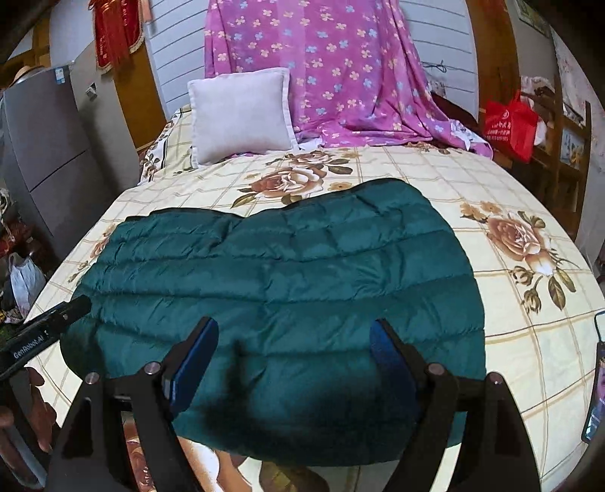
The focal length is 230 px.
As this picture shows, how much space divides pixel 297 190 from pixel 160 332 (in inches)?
15.47

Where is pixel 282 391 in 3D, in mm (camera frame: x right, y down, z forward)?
(-6, 76, 117)

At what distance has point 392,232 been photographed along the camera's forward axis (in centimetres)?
18.4

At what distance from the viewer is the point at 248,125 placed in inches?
28.79

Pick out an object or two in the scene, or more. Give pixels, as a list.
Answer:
- red bag [510,125]

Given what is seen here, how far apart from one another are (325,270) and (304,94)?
92.9 cm

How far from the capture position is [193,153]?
78.4 centimetres

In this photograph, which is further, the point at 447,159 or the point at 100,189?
the point at 100,189

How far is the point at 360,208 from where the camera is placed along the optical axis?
0.221 m

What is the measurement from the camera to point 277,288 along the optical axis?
0.168 metres

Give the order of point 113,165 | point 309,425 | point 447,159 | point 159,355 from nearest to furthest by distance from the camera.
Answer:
point 309,425
point 159,355
point 447,159
point 113,165

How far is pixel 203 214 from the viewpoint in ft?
0.855

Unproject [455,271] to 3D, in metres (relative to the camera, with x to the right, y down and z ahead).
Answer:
(0.123, 0.010, 0.144)

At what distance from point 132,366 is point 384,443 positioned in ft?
0.583

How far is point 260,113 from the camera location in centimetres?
72.0

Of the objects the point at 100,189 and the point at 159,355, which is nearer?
the point at 159,355

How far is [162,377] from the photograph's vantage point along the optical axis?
65 millimetres

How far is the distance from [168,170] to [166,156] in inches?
4.26
